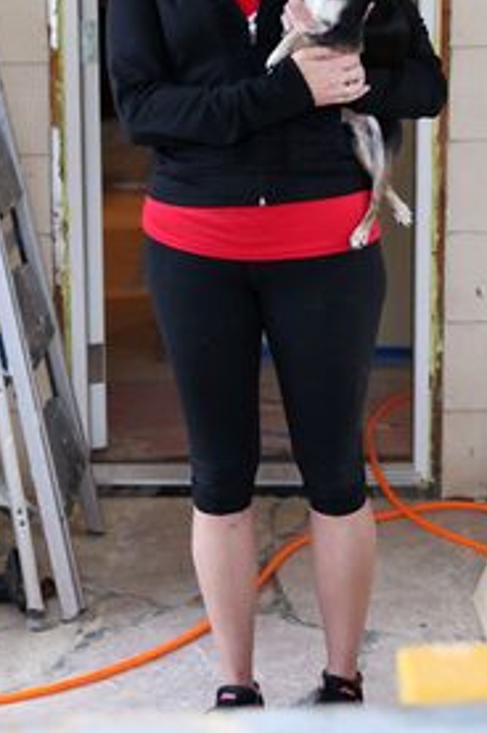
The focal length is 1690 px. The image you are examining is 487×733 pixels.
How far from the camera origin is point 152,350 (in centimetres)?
594

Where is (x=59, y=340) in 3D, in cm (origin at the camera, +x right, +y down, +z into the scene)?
(-45, -7, 413)

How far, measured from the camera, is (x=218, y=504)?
2810 mm

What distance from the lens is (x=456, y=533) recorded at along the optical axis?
4189mm

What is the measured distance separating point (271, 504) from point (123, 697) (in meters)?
1.25

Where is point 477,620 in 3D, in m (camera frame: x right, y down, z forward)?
(0.50, 0.54, 3.64)

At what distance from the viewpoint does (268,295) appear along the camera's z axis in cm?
263

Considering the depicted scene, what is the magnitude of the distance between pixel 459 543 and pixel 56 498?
3.48ft

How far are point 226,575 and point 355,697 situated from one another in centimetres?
30

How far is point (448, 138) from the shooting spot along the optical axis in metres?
4.25

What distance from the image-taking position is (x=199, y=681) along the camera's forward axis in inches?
131

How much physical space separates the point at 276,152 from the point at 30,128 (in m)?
1.80

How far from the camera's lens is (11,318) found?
3.54 m

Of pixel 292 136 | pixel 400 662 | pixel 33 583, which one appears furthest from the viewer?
pixel 33 583

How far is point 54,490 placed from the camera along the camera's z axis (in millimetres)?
3602

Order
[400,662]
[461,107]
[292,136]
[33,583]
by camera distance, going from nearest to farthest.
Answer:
[400,662] < [292,136] < [33,583] < [461,107]

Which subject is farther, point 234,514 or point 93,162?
point 93,162

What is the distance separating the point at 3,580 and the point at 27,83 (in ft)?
4.22

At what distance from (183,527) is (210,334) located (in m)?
1.68

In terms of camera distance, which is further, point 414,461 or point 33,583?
point 414,461

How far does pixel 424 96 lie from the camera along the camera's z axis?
2627mm

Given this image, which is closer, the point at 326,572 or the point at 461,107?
the point at 326,572

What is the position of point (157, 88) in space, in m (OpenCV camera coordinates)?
(-0.13, -0.42, 2.56)
